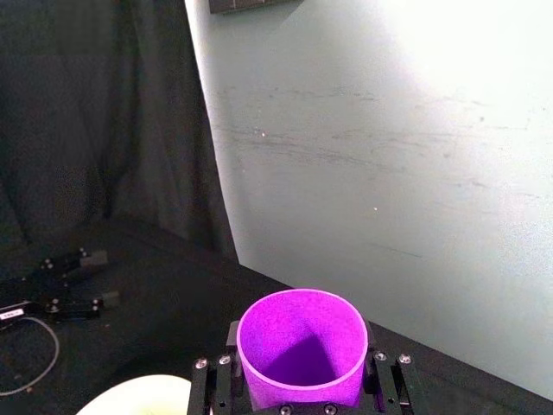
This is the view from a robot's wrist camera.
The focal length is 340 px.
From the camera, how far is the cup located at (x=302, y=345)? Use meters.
Estimated at 0.163 meters.
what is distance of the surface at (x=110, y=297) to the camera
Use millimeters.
425 millimeters.
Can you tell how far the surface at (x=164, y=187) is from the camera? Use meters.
Roughly 0.987 meters from the viewpoint.
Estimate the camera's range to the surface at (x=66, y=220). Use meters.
Estimated at 0.842 meters.
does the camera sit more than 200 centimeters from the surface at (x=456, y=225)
no
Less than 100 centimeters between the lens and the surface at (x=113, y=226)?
yes
